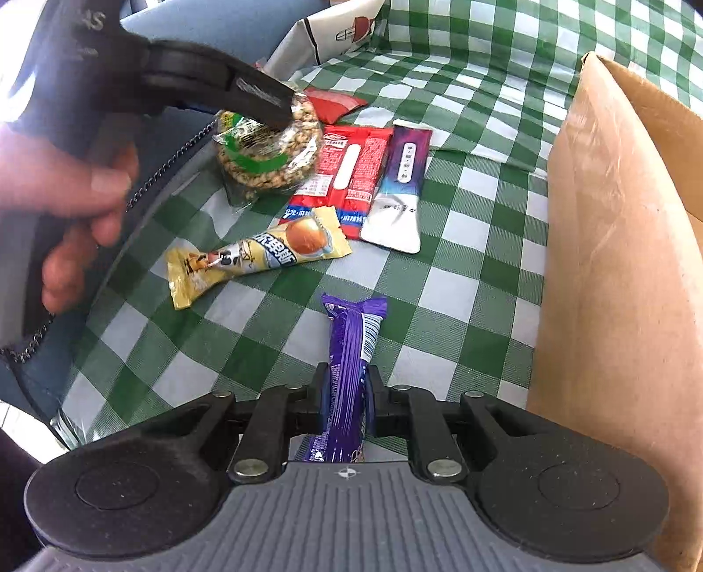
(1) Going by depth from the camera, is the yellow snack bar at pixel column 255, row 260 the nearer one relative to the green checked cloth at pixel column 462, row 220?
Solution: Yes
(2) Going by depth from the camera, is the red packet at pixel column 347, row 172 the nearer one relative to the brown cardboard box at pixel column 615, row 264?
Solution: No
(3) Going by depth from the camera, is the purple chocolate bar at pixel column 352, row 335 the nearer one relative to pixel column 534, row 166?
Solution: Yes
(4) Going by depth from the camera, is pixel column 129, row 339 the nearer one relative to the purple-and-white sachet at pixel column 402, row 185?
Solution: Yes
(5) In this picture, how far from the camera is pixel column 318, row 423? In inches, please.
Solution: 3.5 inches
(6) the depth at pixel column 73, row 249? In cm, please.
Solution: 10.4 centimetres
